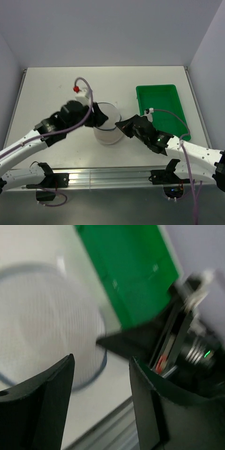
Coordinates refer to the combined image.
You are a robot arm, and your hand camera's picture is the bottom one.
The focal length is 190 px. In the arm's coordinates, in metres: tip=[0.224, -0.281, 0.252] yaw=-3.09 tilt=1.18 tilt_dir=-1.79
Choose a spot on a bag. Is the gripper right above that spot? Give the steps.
Bag: at (33, 322)
Going straight down, the gripper lands at: (37, 370)
Offset right in the image: about -0.042 m
Offset up in the image: about 0.043 m
Image right, in the arm's axes = (cos(yaw), sin(yaw)) = (cos(-3.09), sin(-3.09)) = (-0.999, -0.052)
Image up, in the arm's axes = (-sin(yaw), cos(yaw)) = (0.052, -0.999)
Move = offset right * image right + offset up * image up = -0.042 * (-0.999, -0.052) + 0.043 * (0.052, -0.999) = (0.044, -0.041) m
Goal = tip + move = (0.224, -0.281) + (0.044, -0.041) = (0.268, -0.322) m
Length of the move = sqrt(0.044^2 + (-0.041)^2) = 0.060 m
Lined up (within 0.02 m)? 0.060 >= 0.02, so no
